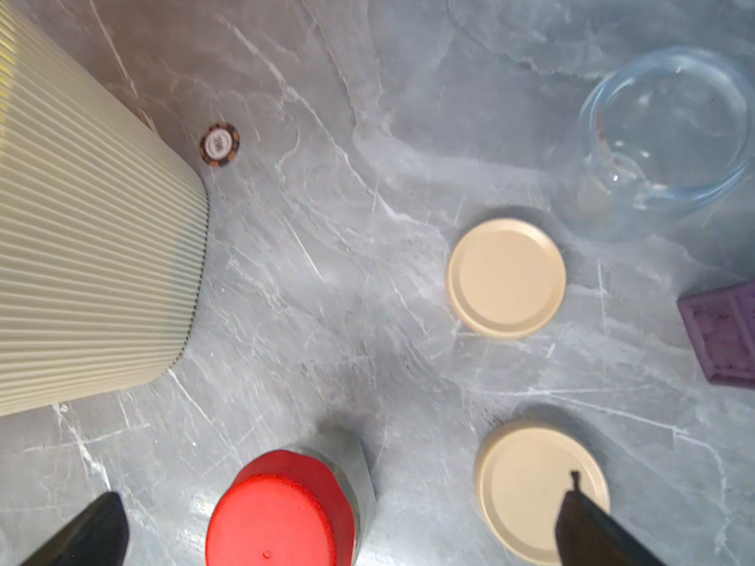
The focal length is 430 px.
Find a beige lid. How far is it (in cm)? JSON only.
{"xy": [528, 461], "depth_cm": 28.8}
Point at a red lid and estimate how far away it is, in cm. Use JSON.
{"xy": [279, 549], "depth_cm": 20.2}
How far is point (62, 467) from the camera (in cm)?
39.1
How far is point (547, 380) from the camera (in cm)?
31.1
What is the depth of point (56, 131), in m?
0.222
